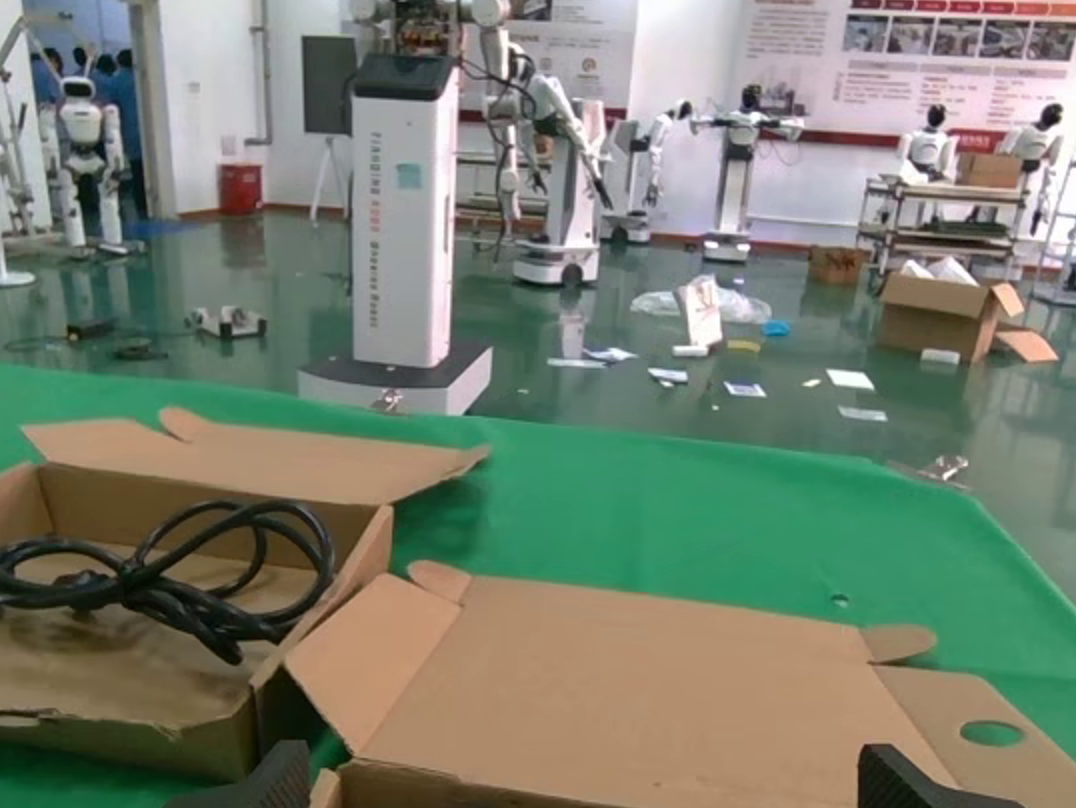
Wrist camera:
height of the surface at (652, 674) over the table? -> 2.3 centimetres
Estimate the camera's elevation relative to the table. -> 26.8 centimetres
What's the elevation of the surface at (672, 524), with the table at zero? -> 0.0 centimetres
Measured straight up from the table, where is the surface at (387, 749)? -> 4.5 centimetres
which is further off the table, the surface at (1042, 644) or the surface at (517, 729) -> the surface at (517, 729)
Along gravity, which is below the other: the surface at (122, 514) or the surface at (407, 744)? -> the surface at (122, 514)
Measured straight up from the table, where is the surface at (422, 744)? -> 4.2 centimetres
